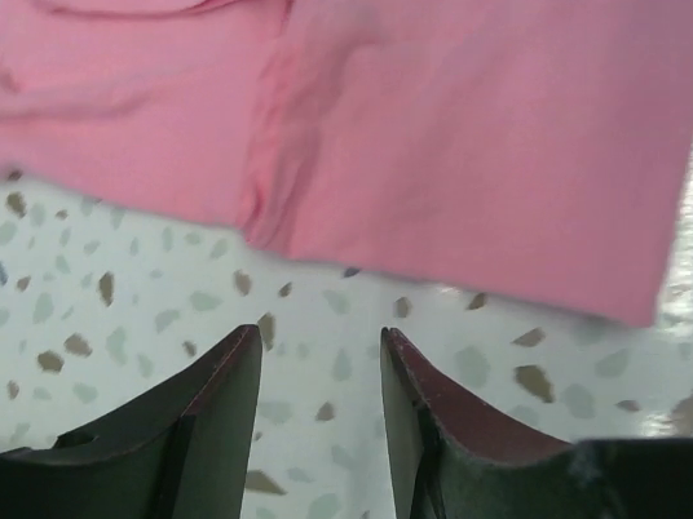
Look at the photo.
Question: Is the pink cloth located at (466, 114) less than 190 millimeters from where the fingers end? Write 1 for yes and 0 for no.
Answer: 1

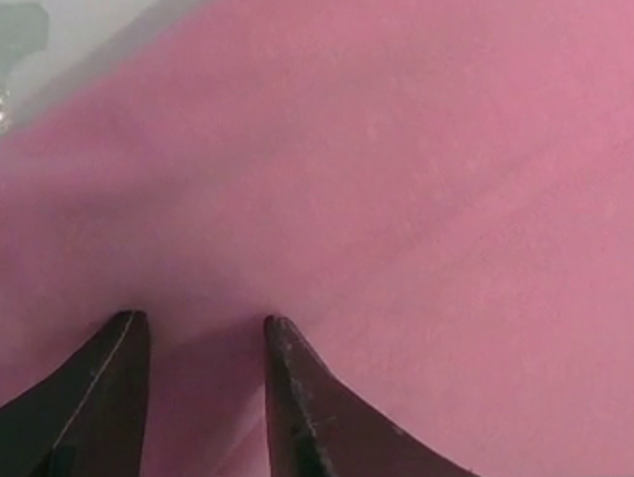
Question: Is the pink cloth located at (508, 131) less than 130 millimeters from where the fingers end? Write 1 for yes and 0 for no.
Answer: 1

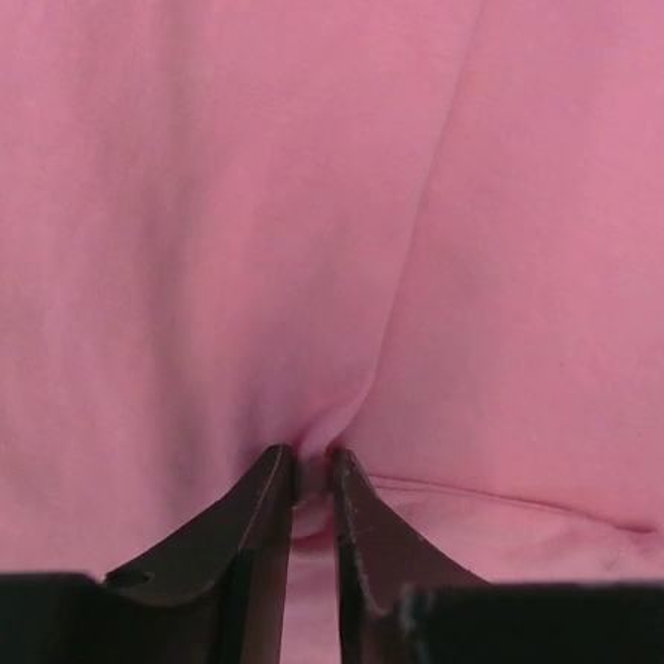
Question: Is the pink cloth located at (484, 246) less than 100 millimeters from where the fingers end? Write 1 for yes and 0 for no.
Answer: 1

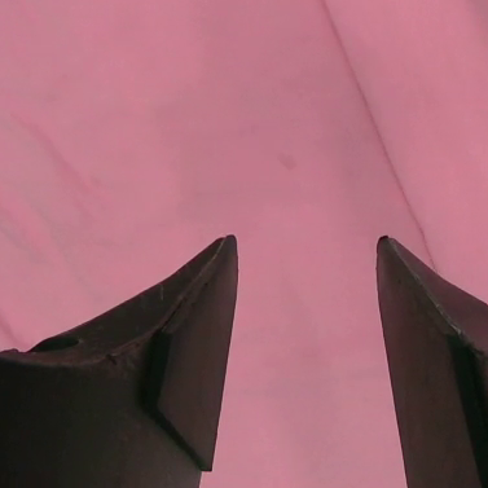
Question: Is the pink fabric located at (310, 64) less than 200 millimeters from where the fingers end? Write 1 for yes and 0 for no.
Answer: 1

